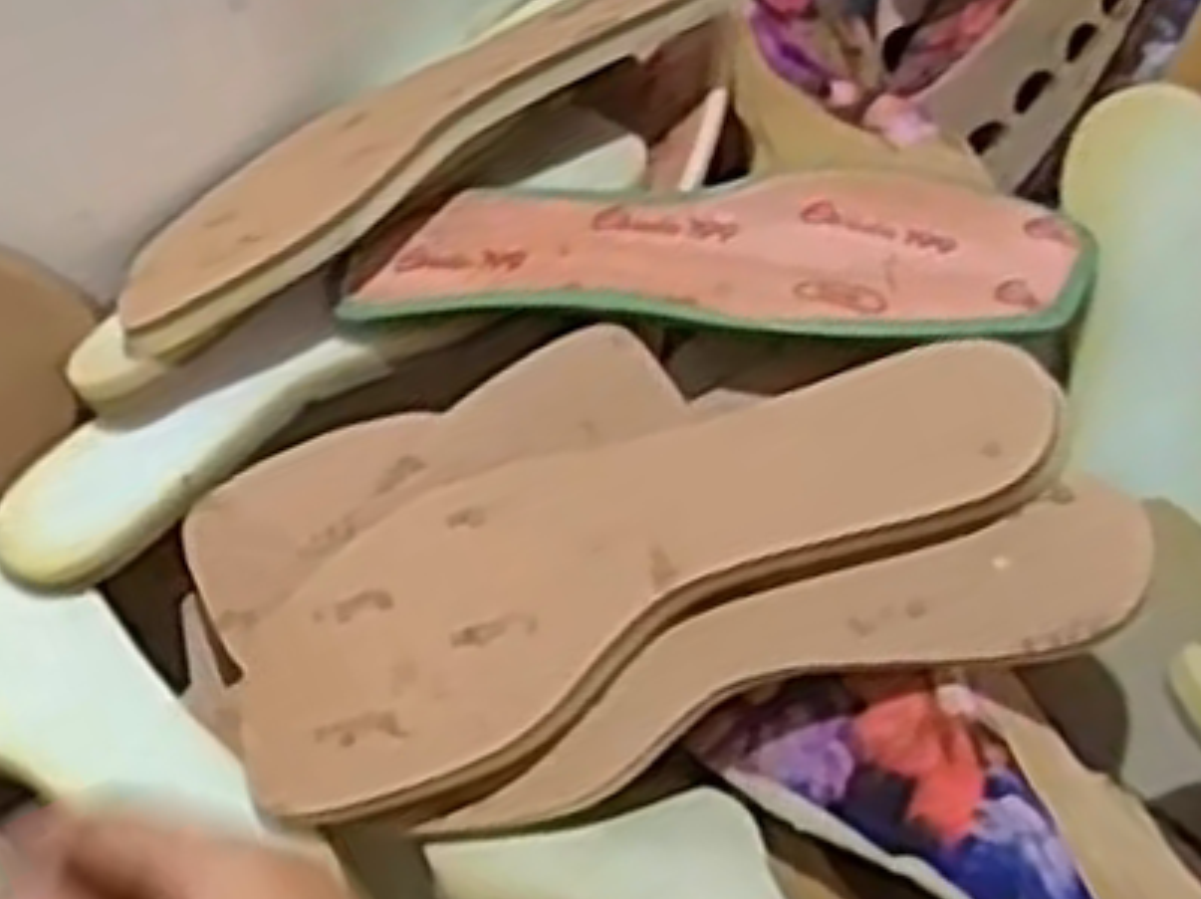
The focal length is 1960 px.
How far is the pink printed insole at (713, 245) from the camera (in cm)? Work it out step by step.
Opposite edges: (397, 240), (1091, 264)
Actual size ≈ 21.7 cm
Apparent size = sqrt((1091 - 397)^2 + (264 - 240)^2) = 694 px
Depth = focal length * actual size / apparent size = 1960 * 21.7 / 694 = 61.3 cm
